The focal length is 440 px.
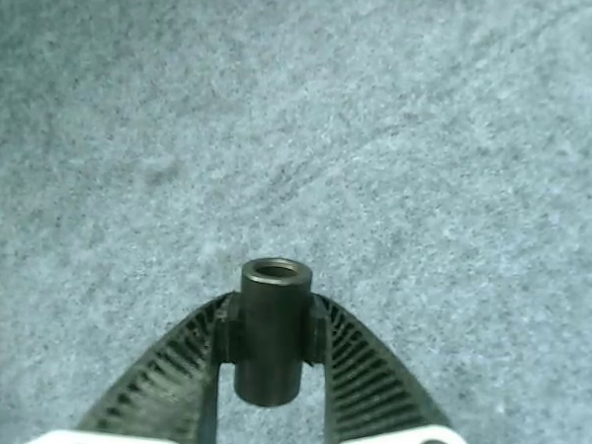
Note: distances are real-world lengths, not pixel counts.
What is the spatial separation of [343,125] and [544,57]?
3.02 inches

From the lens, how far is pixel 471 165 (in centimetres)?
16.1

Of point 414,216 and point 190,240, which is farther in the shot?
point 190,240

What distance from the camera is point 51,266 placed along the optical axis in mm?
196

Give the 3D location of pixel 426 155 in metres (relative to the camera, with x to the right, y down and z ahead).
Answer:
(0.049, -0.025, 0.166)

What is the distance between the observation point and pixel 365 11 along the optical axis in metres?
0.18

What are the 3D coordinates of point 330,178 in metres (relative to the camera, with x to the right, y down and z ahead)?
(0.014, -0.017, 0.173)

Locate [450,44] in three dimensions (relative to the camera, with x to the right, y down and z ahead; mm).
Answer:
(60, -69, 173)

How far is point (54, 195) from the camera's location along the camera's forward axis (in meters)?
0.20

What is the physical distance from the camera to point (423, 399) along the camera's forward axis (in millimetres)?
86

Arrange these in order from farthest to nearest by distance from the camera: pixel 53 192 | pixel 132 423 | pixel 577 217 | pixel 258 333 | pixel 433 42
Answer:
pixel 53 192 → pixel 433 42 → pixel 577 217 → pixel 258 333 → pixel 132 423

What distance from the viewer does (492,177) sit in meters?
0.16

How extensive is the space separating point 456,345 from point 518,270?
0.108ft

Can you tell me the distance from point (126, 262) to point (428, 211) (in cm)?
12.4

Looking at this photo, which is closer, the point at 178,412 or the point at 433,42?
the point at 178,412

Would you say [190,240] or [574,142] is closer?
[574,142]

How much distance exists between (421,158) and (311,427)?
104 millimetres

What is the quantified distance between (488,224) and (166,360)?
11.6 cm

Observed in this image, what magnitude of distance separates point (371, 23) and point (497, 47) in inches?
1.99

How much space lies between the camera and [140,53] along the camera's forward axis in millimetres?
209

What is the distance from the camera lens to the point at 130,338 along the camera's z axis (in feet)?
0.59

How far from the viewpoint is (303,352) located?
0.12 metres

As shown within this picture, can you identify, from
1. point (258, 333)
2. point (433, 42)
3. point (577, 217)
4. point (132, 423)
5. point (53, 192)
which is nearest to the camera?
point (132, 423)
